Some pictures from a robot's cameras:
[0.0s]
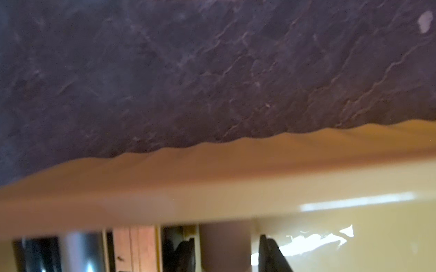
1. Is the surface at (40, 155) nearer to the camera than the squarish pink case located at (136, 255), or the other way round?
the squarish pink case located at (136, 255)
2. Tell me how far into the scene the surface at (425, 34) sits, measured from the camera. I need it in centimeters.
about 8.5 centimetres
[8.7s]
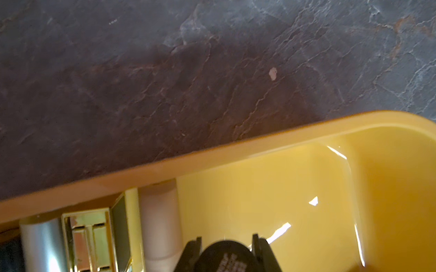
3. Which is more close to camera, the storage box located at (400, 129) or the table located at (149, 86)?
the storage box
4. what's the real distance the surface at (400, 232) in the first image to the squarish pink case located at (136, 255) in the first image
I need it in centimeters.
about 11.0 centimetres
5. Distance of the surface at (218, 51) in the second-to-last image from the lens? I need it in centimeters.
about 9.3 centimetres
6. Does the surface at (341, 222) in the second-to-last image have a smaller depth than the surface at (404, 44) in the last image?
yes
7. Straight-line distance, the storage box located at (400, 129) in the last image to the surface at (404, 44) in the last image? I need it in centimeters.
about 10.2 centimetres
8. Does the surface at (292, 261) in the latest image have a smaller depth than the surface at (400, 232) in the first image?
no
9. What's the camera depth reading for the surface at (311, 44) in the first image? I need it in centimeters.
about 8.9 centimetres
